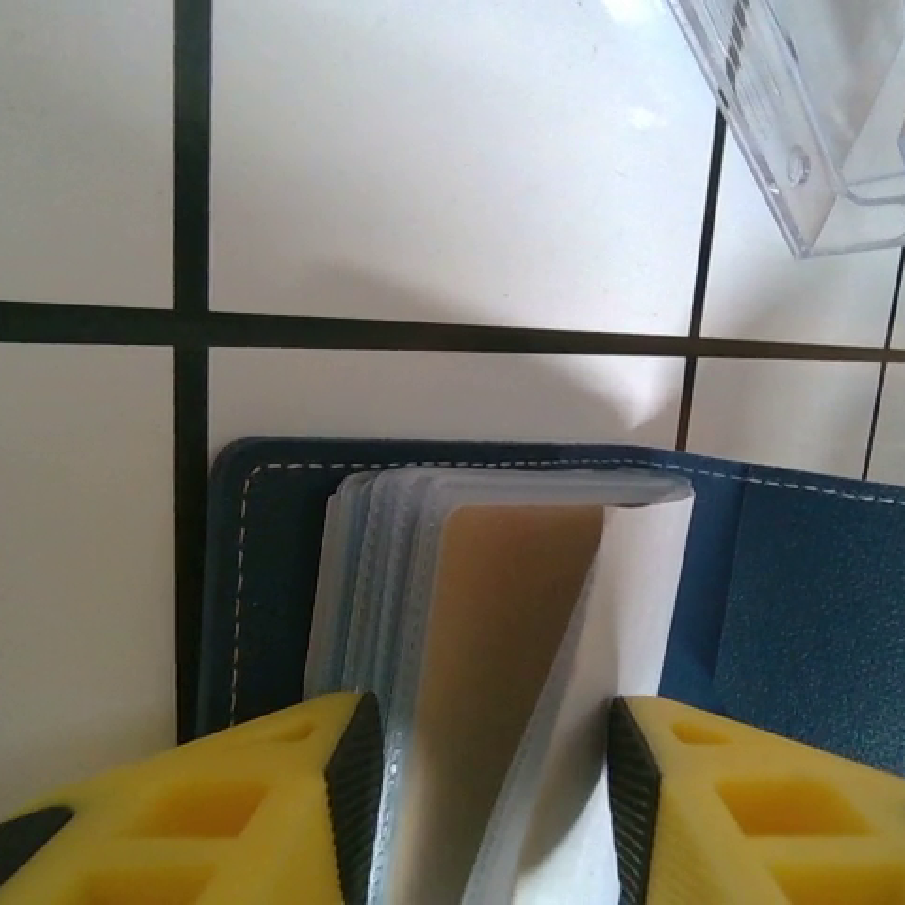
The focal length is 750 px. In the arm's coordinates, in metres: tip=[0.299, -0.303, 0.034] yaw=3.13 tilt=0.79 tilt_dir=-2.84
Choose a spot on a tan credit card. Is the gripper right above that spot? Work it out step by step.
Tan credit card: pixel (498, 641)
Going straight down, the gripper lands at: (495, 728)
Error right in the image ≈ -0.002 m
Error up in the image ≈ 0.014 m
Image right, in the arm's axes = (cos(yaw), sin(yaw)) = (cos(3.13), sin(3.13)) = (-1.000, 0.012)
Image up, in the arm's axes = (-sin(yaw), cos(yaw)) = (-0.012, -1.000)
Move = error right × image right + error up × image up = -0.002 × (-1.000, 0.012) + 0.014 × (-0.012, -1.000) = (0.002, -0.014) m
Goal = tip + move = (0.299, -0.303) + (0.002, -0.014) = (0.301, -0.317) m
Length of the move = √(0.002² + (-0.014)²) = 0.014 m
Lined up (within 0.02 m)? 0.014 < 0.02, so yes
